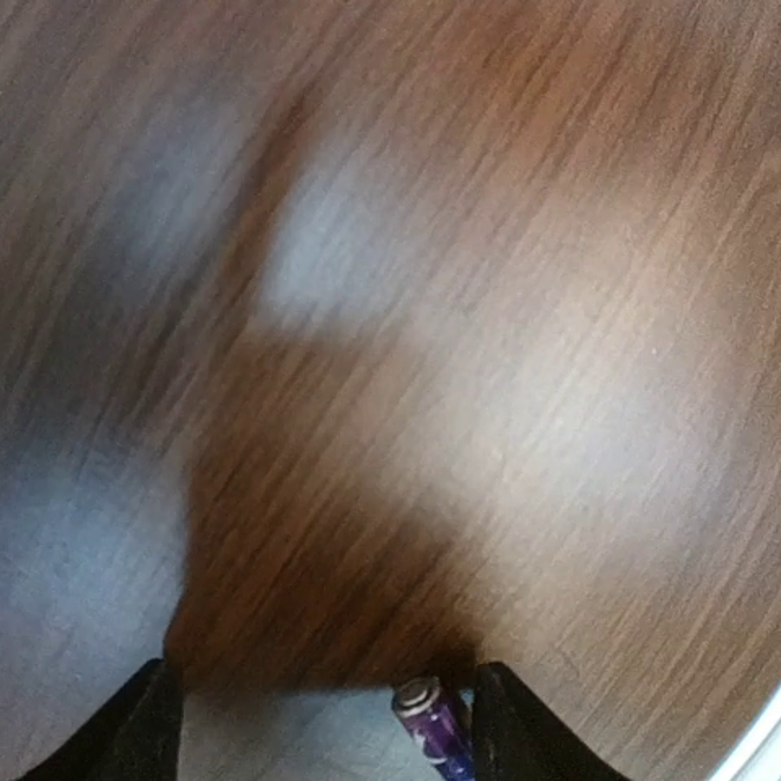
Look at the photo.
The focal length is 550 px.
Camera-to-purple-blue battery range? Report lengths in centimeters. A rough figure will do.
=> 9 cm or so.
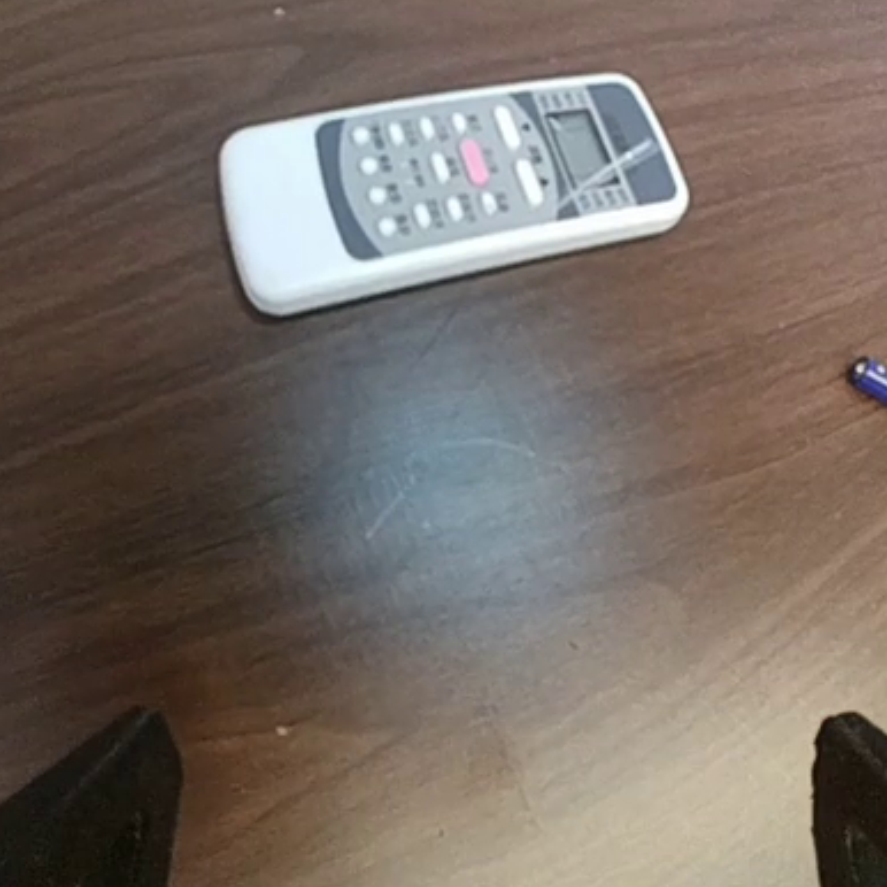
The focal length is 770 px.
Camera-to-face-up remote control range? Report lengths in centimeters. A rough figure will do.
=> 20 cm or so.
